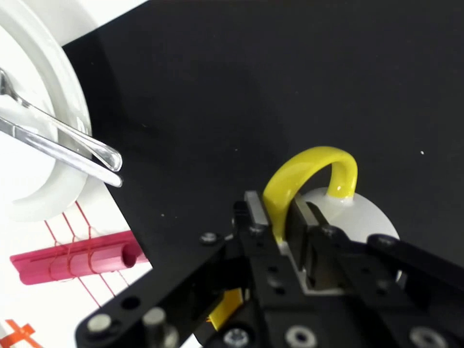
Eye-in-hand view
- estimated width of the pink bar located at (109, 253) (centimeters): 4
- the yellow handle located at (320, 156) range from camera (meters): 0.16
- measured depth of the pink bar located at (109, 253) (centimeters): 34
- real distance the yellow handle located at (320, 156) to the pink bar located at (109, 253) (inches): 10
